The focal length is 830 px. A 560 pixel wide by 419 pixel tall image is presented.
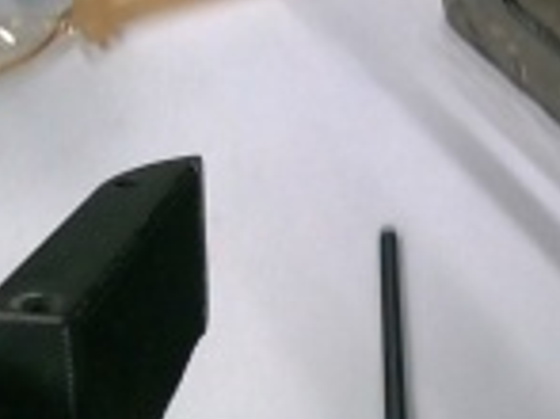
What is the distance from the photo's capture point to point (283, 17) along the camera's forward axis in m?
0.27

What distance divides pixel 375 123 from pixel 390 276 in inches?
1.97

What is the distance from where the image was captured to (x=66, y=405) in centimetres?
6.7

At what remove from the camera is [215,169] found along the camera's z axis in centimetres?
24.1

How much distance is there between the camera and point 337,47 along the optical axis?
0.26 meters

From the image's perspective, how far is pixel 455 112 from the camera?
231mm

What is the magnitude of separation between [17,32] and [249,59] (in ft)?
0.28

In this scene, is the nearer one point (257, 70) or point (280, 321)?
point (280, 321)

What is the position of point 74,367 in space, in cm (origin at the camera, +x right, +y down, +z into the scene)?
(-1.5, 1.2, 6.7)

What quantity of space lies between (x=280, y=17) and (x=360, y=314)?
11.0 cm

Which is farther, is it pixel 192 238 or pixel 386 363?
pixel 386 363

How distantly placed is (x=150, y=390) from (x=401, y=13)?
19.8 centimetres

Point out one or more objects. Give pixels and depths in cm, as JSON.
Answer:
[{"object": "black chopstick", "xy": [390, 417], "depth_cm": 18.9}]

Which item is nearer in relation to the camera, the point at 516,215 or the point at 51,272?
the point at 51,272

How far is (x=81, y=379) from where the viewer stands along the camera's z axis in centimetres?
6.8

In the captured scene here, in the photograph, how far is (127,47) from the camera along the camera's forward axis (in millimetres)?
277

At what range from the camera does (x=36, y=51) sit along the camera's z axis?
28.4 cm

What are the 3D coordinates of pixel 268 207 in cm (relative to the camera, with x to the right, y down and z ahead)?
(-0.2, -0.1, 22.9)
